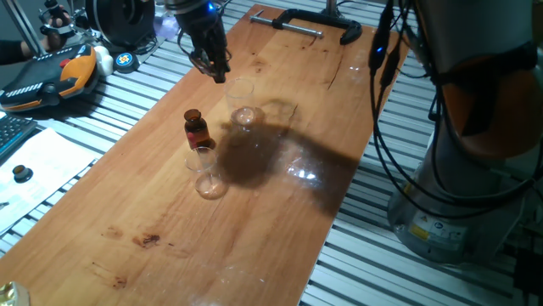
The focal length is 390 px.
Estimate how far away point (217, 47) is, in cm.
80.2
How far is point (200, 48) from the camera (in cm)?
74.3
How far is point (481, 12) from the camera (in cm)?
43.6
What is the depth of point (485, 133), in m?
0.480
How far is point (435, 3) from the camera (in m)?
0.458
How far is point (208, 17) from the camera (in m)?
0.713
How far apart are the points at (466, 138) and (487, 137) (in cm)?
2.6
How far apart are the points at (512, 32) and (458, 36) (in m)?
0.055
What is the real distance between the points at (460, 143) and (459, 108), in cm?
5.0
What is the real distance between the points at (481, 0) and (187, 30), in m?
0.487
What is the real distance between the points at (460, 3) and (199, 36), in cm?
45.6
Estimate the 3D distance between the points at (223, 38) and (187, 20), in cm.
12.2
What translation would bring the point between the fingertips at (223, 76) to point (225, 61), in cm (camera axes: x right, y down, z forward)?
0.4, -2.9, -0.7
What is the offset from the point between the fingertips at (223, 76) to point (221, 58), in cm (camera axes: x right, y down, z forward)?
-0.4, -3.6, -1.1
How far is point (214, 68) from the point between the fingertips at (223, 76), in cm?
5.6
